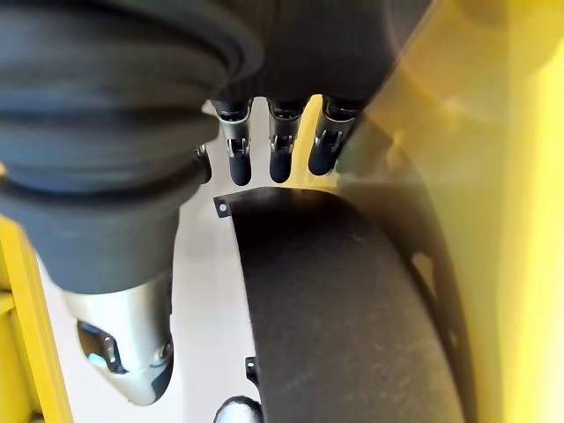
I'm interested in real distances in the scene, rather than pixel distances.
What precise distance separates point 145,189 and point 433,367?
8.1cm

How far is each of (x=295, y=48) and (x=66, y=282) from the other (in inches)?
3.09

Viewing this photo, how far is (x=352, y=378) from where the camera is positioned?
0.070 metres

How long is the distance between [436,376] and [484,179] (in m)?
0.058

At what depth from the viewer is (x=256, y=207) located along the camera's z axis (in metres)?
0.108

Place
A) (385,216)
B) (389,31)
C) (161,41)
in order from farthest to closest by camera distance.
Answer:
1. (385,216)
2. (389,31)
3. (161,41)

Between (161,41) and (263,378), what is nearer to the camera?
(161,41)

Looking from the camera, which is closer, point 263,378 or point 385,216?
point 263,378

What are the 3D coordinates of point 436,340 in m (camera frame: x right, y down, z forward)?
(0.045, 0.031, 0.075)

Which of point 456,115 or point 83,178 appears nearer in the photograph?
point 83,178

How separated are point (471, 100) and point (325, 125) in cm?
5.8

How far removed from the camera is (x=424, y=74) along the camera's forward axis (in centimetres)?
9.9

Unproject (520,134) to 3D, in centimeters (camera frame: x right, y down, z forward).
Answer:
(6.6, -2.4, 7.3)

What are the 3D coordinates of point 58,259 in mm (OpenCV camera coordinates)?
(-45, 7, 60)

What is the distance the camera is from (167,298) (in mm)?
81

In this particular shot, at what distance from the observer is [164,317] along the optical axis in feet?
0.269

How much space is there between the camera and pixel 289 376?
0.071m

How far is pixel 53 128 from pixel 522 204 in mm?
107

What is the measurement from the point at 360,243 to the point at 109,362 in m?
0.084

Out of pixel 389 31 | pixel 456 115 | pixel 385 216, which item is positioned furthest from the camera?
pixel 385 216

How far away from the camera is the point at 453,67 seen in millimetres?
88

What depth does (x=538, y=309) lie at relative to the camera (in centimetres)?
7.4

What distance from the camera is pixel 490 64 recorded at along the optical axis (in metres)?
0.078
